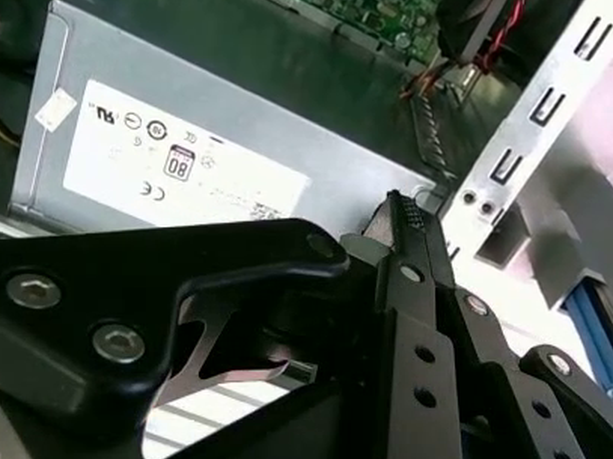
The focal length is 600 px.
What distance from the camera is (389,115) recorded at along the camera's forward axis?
247 mm

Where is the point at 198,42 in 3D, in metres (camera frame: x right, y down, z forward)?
(-0.037, -0.065, 0.216)

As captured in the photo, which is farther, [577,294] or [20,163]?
[577,294]

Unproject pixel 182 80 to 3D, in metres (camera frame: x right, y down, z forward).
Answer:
(-0.039, -0.047, 0.198)

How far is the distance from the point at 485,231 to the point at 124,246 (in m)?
0.135

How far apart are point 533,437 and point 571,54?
123mm

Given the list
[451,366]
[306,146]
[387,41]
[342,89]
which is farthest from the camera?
[387,41]

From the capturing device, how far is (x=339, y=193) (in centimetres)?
21.1

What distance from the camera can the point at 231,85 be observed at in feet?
0.647

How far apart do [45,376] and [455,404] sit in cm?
5.5

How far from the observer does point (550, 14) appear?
173 mm

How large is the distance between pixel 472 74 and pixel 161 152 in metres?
0.156

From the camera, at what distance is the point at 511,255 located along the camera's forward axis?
0.342 meters

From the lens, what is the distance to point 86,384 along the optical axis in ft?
0.235

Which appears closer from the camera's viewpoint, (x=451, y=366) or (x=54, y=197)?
(x=451, y=366)

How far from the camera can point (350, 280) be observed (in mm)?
121

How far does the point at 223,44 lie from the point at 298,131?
0.051 meters

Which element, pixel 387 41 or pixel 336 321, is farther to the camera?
pixel 387 41

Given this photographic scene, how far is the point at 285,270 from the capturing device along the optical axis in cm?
10.7

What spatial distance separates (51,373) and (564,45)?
0.155 m

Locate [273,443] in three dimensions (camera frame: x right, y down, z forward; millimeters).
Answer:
(-4, 28, 76)

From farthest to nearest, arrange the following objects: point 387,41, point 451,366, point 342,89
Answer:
point 387,41, point 342,89, point 451,366

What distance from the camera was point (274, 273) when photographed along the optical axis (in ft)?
0.347
